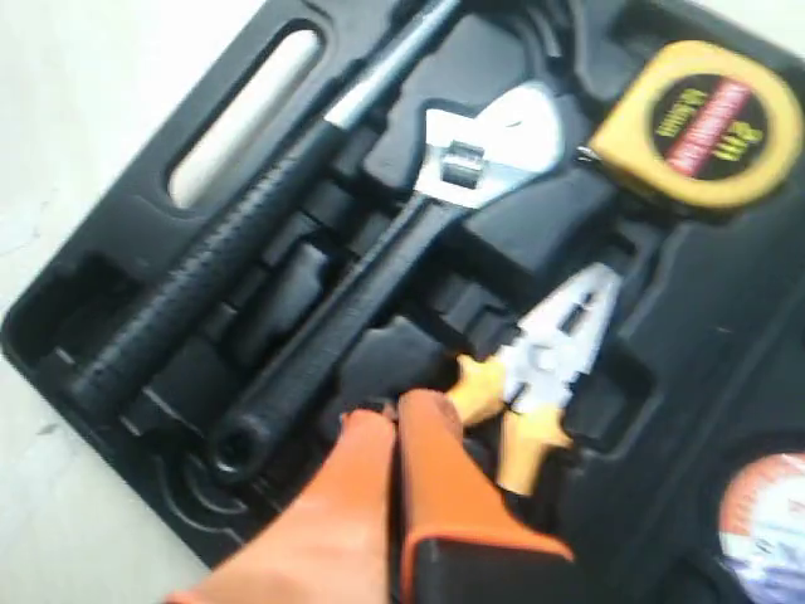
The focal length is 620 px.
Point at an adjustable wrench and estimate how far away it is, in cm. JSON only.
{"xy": [377, 285], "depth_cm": 22.8}
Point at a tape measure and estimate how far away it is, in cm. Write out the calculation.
Position in the image: (699, 118)
Edges: (637, 80), (774, 186)
Size in pixels = √((774 - 637)² + (186 - 80)²) = 173 px
Physical size ≈ 6.0 cm
Distance from the camera = focal length × physical size / size in pixels = 620 × 6.0 / 173 = 21.5 cm
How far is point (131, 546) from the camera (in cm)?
23.5
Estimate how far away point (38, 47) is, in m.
0.303
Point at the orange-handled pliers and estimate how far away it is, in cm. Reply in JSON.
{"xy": [541, 364], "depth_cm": 21.8}
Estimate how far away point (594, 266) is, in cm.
22.6
